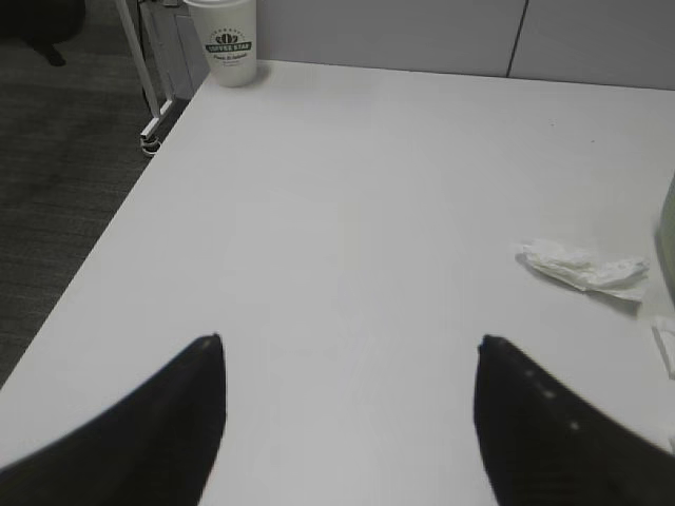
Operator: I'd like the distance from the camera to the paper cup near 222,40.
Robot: 60.3 centimeters
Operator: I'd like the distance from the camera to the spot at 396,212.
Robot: 50.6 centimeters
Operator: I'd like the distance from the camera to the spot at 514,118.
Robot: 62.2 centimeters
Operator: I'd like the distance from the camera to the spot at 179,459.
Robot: 9.2 centimeters
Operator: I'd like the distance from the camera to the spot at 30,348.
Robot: 39.3 centimeters
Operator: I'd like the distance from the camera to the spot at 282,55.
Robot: 68.8 centimeters
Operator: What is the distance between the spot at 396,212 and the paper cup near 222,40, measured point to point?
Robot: 29.6 centimeters
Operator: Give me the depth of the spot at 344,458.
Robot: 34.3 centimeters
